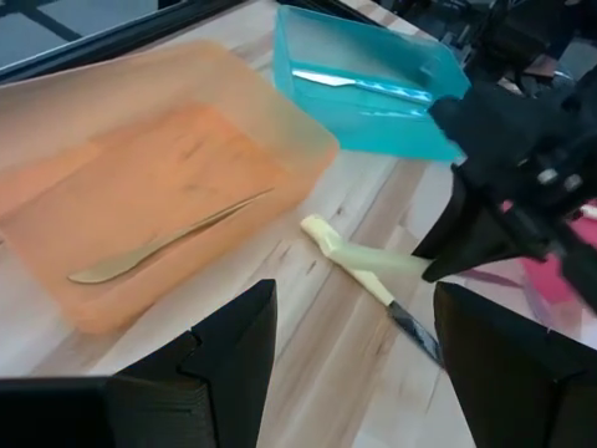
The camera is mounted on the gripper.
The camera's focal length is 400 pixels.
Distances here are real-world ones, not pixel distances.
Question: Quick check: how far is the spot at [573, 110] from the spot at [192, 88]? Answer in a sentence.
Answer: They're about 36.0 centimetres apart.

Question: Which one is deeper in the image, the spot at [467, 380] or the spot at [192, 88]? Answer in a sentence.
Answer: The spot at [192, 88] is further away.

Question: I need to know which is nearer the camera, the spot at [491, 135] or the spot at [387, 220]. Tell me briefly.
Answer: The spot at [491, 135], it seems.

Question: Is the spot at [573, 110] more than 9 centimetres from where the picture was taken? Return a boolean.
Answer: true

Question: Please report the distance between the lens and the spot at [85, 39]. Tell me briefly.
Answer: Approximately 43.3 centimetres.

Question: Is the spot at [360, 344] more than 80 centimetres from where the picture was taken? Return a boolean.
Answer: false

